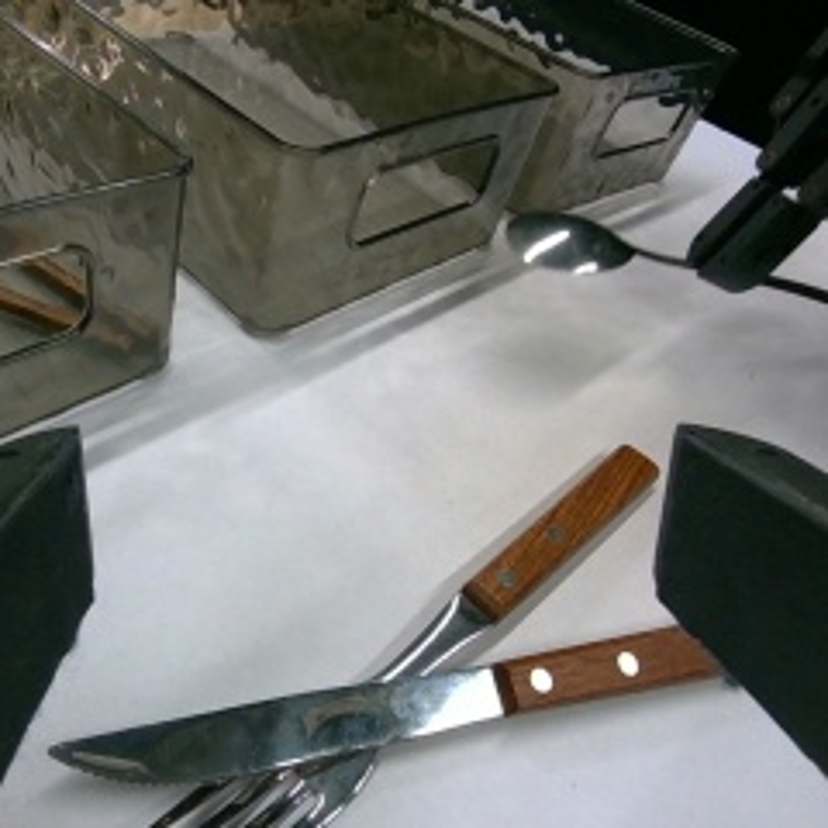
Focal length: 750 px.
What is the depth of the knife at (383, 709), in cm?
16.4
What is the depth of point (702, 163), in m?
0.485
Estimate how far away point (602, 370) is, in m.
0.307
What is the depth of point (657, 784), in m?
0.187
